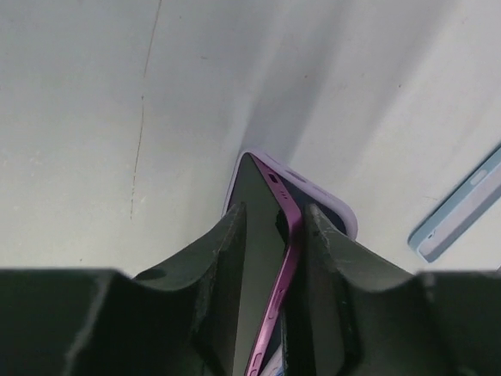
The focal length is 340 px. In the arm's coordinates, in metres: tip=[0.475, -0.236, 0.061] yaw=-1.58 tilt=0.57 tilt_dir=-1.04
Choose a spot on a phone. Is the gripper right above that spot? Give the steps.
Phone: pixel (290, 237)
Going straight down, the gripper lands at: (260, 195)
Gap right in the picture ≈ -0.005 m (measured in the arm's xy plane; from this camera angle, the point appears right of the landing spot)
Gap up in the picture ≈ 0.008 m (measured in the arm's xy plane; from this camera angle, the point appears below the landing spot)
Picture right, in the arm's axes = (cos(yaw), sin(yaw)) = (cos(-1.58), sin(-1.58)) = (-0.009, -1.000)
Picture up, in the arm's axes = (-sin(yaw), cos(yaw)) = (1.000, -0.009)
Move = gap right × picture right + gap up × picture up = -0.005 × (-0.009, -1.000) + 0.008 × (1.000, -0.009) = (0.008, 0.005) m
New position = tip + move = (0.475, -0.236) + (0.008, 0.005) = (0.483, -0.231) m
Length of the move = √(0.008² + 0.005²) = 0.009 m
Lined up (within 0.02 m)? 0.009 < 0.02, so yes
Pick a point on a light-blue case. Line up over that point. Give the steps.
Light-blue case: pixel (468, 212)
Going straight down, the gripper lands at: (260, 195)
Gap right in the picture ≈ 0.269 m
Gap up in the picture ≈ -0.152 m
Picture right, in the arm's axes = (cos(yaw), sin(yaw)) = (cos(-1.58), sin(-1.58)) = (-0.009, -1.000)
Picture up, in the arm's axes = (-sin(yaw), cos(yaw)) = (1.000, -0.009)
Move = gap right × picture right + gap up × picture up = 0.269 × (-0.009, -1.000) + (-0.152) × (1.000, -0.009) = (-0.154, -0.268) m
New position = tip + move = (0.475, -0.236) + (-0.154, -0.268) = (0.321, -0.504) m
Length of the move = √((-0.154)² + (-0.268)²) = 0.309 m
Lined up already (within 0.02 m)? 0.309 ≥ 0.02, so no
